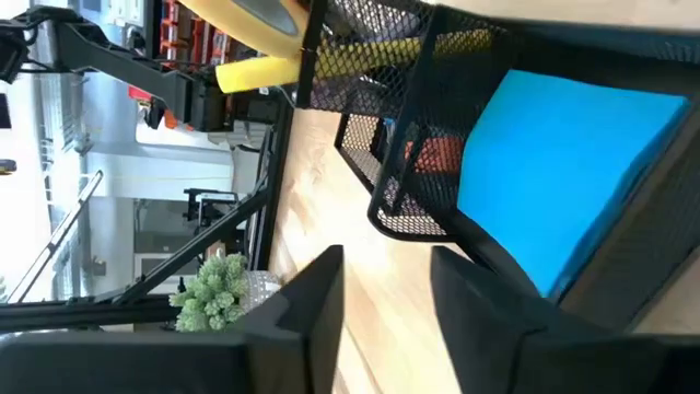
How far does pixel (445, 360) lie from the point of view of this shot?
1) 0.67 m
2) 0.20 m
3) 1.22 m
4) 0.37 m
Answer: 2)
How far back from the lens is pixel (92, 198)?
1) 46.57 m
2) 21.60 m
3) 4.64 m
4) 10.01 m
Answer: 3)
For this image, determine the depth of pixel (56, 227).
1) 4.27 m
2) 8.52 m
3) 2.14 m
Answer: 1)
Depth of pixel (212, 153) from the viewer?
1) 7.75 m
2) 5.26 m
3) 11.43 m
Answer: 2)
